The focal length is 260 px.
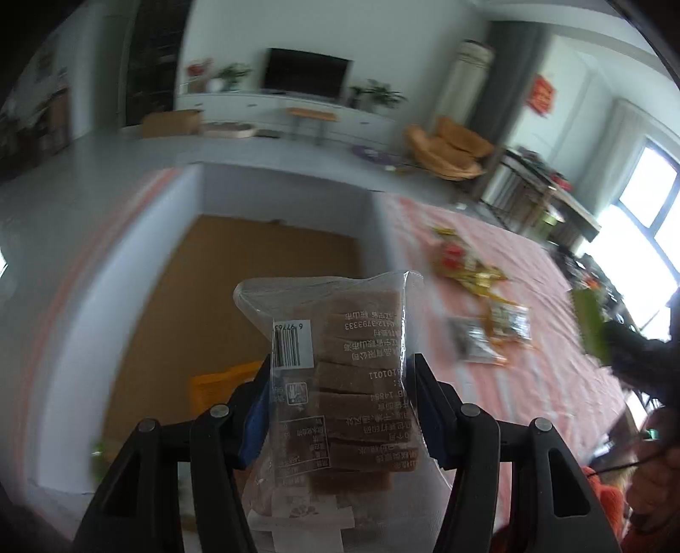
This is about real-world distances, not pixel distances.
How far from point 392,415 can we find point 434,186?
258.7 centimetres

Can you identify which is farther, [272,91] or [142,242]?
[272,91]

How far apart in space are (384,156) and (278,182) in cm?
230.2

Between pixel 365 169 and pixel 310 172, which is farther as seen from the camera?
pixel 365 169

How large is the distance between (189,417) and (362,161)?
2.423 metres

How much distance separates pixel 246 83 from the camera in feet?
6.365

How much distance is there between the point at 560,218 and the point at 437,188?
126.3cm

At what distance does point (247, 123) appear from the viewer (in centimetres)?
216.4

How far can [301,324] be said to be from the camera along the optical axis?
0.116m

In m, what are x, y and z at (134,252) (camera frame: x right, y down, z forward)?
(-0.239, -0.046, 0.227)

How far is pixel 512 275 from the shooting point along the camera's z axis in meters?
0.578

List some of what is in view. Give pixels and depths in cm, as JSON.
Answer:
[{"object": "open white box", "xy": [281, 187], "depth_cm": 38.2}, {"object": "yellow packet", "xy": [221, 383], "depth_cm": 21.5}]

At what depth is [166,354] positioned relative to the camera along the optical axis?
237mm

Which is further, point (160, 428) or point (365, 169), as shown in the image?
point (365, 169)

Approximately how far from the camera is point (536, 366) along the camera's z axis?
389 mm

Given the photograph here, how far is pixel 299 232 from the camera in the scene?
0.434m

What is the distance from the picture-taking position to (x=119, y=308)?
210 millimetres

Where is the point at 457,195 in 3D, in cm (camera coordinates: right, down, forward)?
(112.4, -97.1, 230.6)
